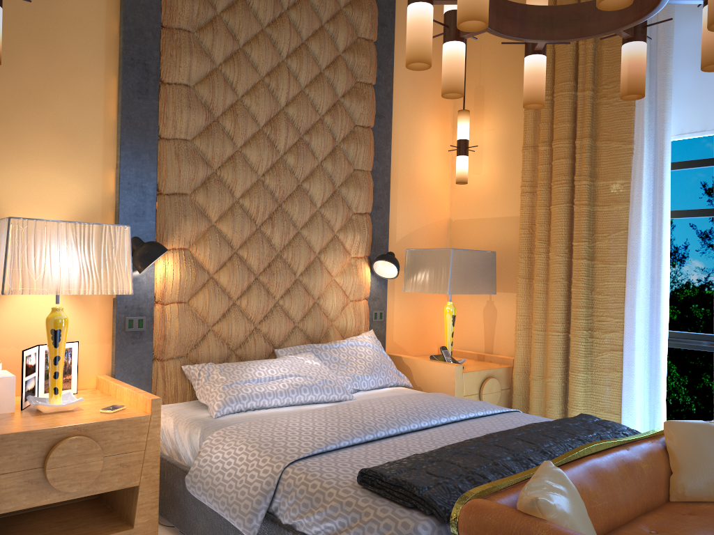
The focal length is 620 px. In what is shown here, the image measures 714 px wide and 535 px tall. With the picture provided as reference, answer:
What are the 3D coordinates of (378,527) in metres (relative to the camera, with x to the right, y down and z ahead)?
(0.07, 0.75, 1.88)

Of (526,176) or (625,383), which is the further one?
(526,176)

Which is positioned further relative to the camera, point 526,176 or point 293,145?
point 526,176

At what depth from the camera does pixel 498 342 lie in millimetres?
4498

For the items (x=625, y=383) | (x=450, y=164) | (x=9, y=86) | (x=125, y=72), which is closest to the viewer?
(x=9, y=86)

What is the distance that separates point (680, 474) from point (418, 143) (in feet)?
9.62

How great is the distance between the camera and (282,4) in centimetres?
372

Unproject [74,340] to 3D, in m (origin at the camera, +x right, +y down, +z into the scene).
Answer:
(-1.40, 0.30, 3.06)

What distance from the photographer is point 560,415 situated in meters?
3.90

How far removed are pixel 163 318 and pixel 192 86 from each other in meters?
1.27

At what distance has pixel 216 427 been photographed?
283 centimetres

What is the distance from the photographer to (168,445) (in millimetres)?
3004

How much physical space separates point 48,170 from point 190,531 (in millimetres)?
1814

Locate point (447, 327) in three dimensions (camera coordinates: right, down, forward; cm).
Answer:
(62, 32, 424)

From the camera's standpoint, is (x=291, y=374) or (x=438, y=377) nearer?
(x=291, y=374)

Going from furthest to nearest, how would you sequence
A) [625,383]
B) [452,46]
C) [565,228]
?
[565,228] > [625,383] > [452,46]

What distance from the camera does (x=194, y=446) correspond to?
281cm

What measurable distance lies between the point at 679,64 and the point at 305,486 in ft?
11.1

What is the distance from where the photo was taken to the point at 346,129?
405 centimetres

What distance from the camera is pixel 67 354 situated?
2943mm

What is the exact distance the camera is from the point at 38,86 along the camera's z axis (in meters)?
2.92

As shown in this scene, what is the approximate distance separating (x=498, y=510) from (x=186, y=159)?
243cm

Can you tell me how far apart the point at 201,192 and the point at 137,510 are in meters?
1.65
